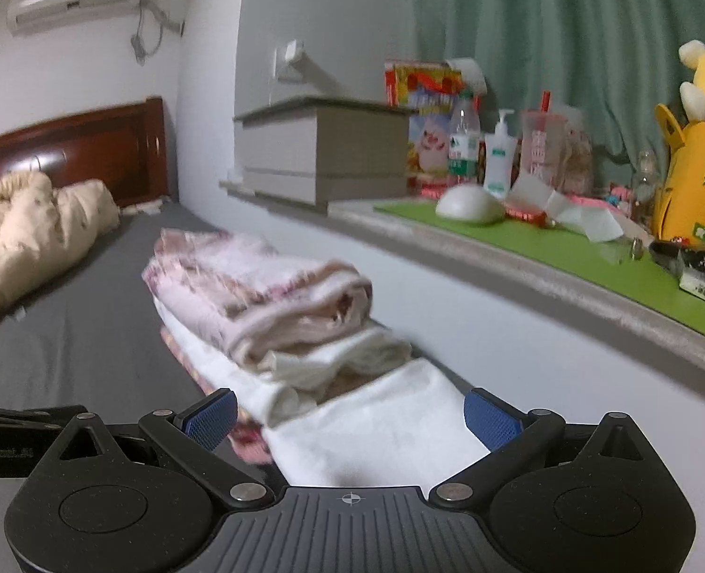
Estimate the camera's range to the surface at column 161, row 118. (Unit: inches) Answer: That's 61.0in.
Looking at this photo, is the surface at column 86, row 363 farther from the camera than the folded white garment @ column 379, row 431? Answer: yes
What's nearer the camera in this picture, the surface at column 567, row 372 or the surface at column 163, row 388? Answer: The surface at column 567, row 372 is the nearer one.
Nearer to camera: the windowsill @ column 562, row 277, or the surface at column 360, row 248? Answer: It's the windowsill @ column 562, row 277.
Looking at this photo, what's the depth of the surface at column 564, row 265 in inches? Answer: The camera is 10.3in from the surface at column 564, row 265.
